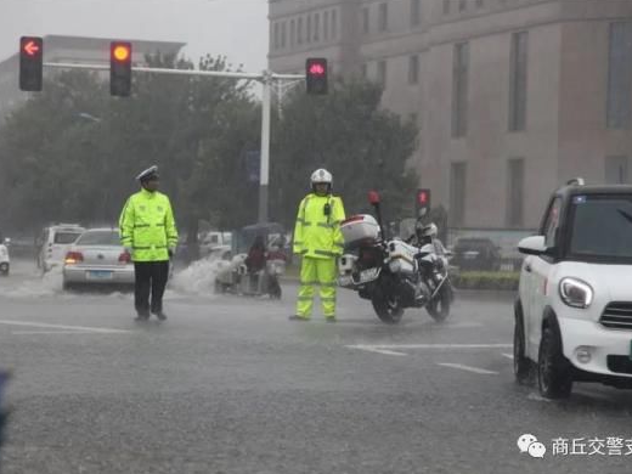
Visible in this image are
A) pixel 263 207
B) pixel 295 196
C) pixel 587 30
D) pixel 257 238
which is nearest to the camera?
pixel 257 238

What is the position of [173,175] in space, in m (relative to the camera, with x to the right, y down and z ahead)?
(-6.98, -3.00, 72.77)

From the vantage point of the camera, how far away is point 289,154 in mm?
63408

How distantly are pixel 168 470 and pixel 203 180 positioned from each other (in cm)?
6018

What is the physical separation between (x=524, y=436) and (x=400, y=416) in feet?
3.17

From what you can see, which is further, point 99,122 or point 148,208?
point 99,122

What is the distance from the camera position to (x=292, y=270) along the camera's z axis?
54.1m

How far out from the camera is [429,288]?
18.4 m

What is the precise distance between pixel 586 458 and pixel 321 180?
429 inches

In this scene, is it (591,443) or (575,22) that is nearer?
(591,443)

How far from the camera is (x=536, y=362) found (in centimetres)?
1019

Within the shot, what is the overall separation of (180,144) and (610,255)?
6130 cm

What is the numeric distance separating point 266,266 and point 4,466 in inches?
792

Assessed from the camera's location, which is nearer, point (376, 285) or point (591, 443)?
point (591, 443)

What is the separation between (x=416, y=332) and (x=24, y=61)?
16430mm

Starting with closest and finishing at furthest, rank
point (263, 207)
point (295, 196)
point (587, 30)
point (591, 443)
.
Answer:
1. point (591, 443)
2. point (263, 207)
3. point (295, 196)
4. point (587, 30)

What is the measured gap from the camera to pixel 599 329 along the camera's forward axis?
29.9ft

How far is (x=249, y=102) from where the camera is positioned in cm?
6994

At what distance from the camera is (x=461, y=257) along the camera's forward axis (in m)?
58.8

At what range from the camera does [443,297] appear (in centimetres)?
1868

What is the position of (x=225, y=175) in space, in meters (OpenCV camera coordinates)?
(-4.01, -2.72, 65.95)

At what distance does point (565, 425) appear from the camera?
8278 millimetres

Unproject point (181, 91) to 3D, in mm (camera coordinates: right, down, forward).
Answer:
(-6258, -6767, 69388)
